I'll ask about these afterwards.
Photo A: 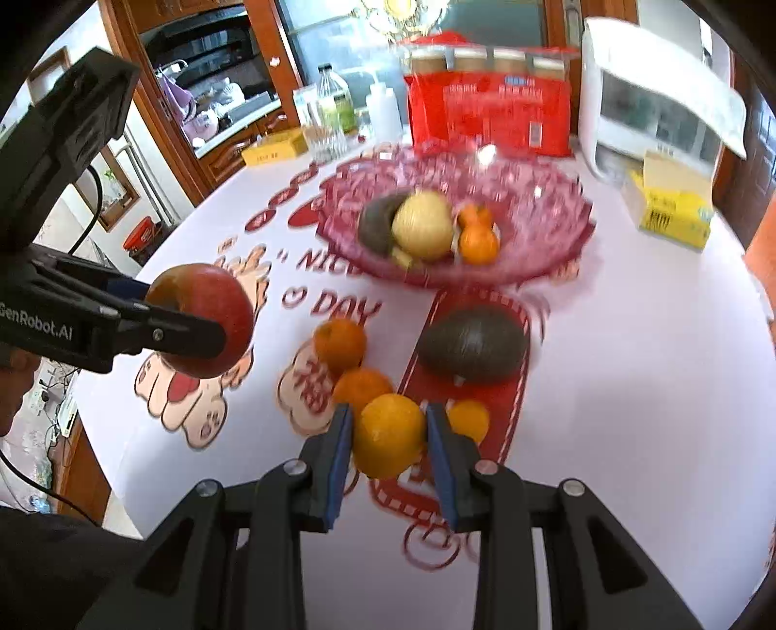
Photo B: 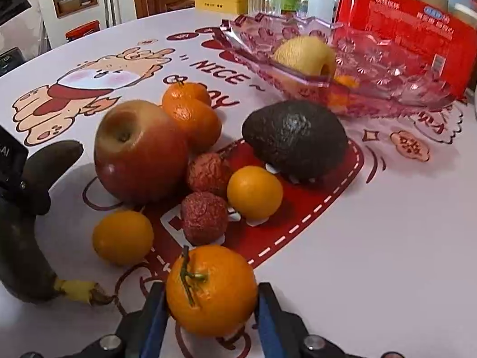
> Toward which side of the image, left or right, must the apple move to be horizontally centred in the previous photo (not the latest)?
right
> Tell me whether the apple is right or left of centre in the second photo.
left
